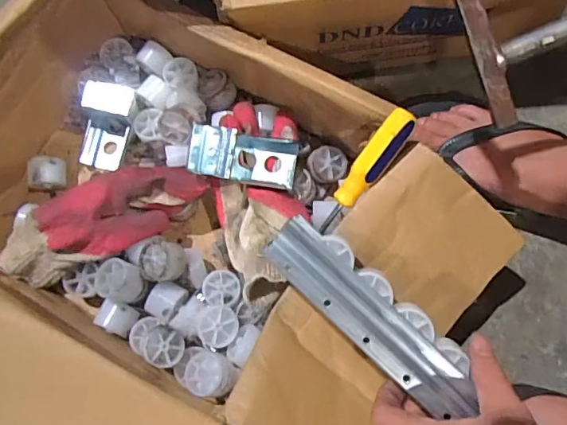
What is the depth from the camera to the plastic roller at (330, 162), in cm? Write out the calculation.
Edges: (306, 164), (348, 164)
Actual size across the line of sight ≈ 4.0 cm
Size in pixels = 348 - 306 = 42 px
Focal length ≈ 490 px
Depth = focal length × actual size / size in pixels = 490 × 4.0 / 42 = 46.7 cm
